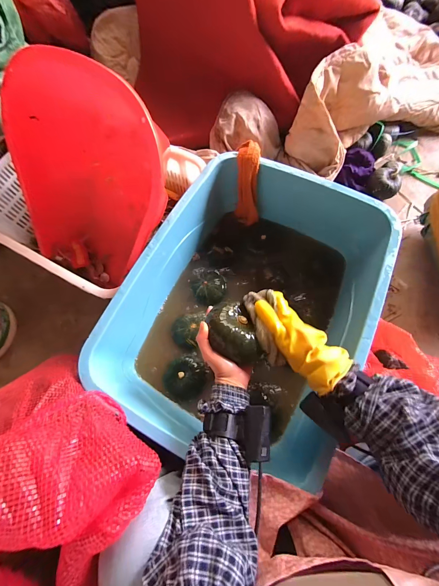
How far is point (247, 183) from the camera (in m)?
0.62
